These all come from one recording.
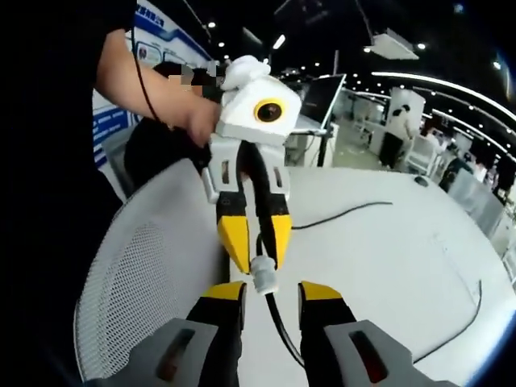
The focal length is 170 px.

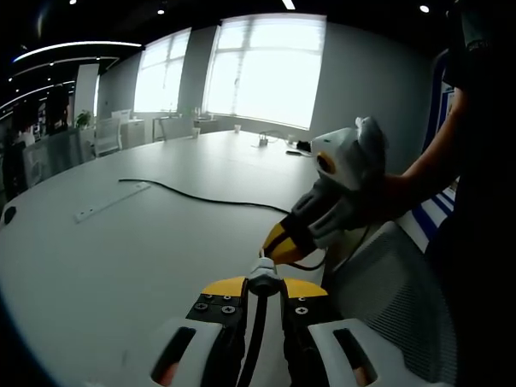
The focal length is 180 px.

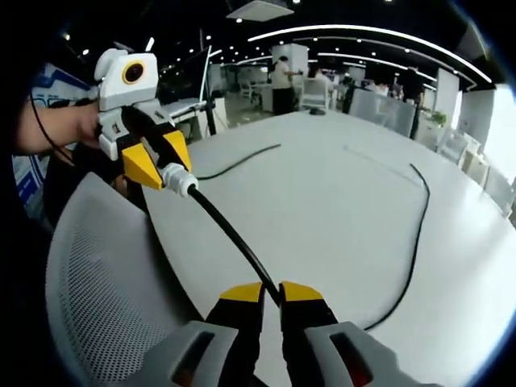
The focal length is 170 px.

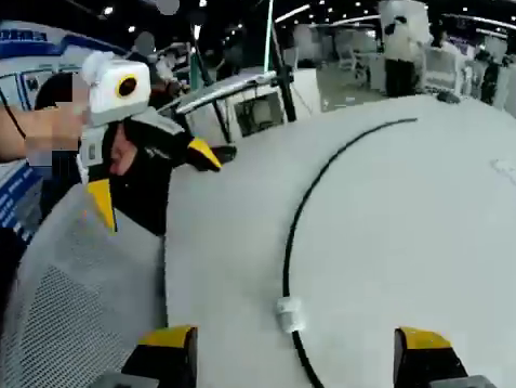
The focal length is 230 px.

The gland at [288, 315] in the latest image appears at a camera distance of 153 mm.
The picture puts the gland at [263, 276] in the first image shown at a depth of 117 mm.
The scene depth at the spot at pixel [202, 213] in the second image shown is 467 mm.
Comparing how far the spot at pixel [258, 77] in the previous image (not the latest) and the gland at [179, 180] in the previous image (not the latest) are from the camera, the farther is the spot at pixel [258, 77] in the previous image (not the latest).
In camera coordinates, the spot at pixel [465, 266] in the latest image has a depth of 135 mm.
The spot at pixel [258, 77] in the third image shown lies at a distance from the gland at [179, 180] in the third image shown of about 5464 mm.
